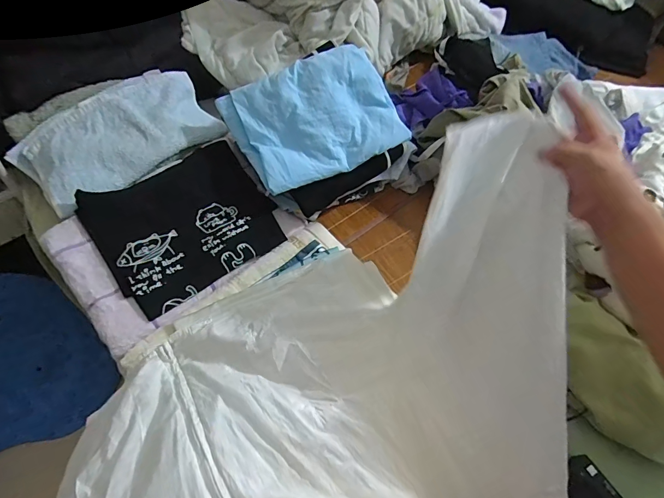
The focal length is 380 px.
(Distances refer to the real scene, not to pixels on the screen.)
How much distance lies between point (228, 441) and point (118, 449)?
0.449 ft

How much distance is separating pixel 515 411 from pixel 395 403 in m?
0.118

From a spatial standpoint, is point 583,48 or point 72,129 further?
point 583,48

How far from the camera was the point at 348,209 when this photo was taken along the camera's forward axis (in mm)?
720

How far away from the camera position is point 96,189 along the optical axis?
608mm

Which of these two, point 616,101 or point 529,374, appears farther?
point 616,101

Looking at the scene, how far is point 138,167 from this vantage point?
25.04 inches

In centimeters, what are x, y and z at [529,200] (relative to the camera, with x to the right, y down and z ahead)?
(20.6, -5.1, 39.8)

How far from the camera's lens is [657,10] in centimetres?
103.5

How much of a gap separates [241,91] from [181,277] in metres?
0.325

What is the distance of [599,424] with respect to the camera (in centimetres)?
51.8

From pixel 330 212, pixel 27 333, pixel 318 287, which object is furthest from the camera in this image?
pixel 27 333

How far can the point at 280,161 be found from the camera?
604 mm

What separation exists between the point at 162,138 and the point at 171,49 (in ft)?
0.750

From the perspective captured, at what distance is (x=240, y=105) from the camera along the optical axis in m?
0.635

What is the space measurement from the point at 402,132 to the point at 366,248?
0.206 meters

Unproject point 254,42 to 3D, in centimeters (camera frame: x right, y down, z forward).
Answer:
(-15.2, -40.4, 74.6)

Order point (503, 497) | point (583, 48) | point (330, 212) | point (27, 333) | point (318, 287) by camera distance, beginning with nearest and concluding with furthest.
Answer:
point (503, 497) < point (318, 287) < point (330, 212) < point (27, 333) < point (583, 48)

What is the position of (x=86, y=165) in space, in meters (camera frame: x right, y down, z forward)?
(-0.396, -0.135, 0.614)

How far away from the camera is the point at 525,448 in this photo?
355mm

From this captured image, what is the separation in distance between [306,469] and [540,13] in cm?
119.2

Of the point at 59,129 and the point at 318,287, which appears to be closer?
the point at 318,287

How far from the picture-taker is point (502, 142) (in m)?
0.433
